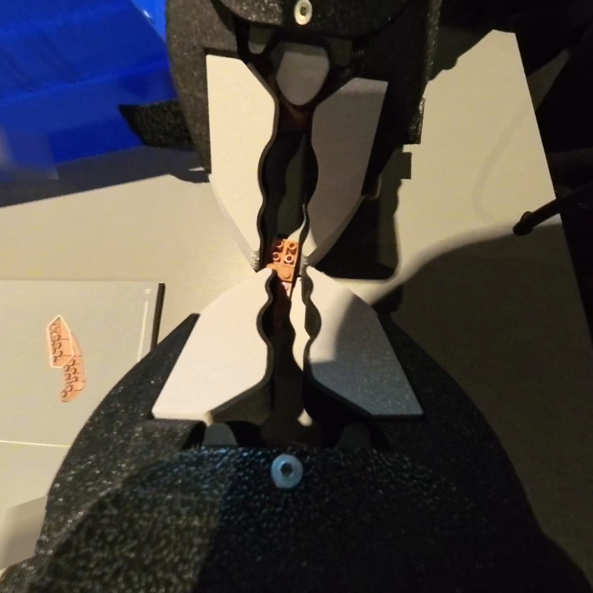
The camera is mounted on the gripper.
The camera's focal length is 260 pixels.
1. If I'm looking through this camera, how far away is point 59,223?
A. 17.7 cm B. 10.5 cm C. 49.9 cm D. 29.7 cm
A
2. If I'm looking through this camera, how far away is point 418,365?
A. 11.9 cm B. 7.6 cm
B
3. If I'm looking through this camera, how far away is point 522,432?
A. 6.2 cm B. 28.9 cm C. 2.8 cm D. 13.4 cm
D
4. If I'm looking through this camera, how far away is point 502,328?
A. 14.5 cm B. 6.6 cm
A
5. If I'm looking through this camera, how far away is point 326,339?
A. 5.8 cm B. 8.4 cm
B
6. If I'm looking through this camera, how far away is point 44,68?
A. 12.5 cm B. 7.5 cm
A
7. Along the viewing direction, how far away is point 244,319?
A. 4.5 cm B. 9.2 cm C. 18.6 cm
B
